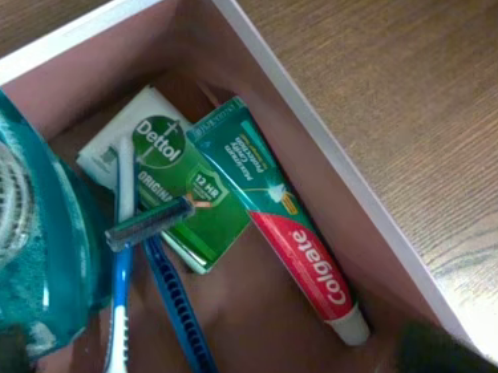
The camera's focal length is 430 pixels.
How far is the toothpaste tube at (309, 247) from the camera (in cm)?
22.4
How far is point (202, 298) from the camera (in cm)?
23.5
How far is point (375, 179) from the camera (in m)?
0.264
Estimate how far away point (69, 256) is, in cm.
11.1
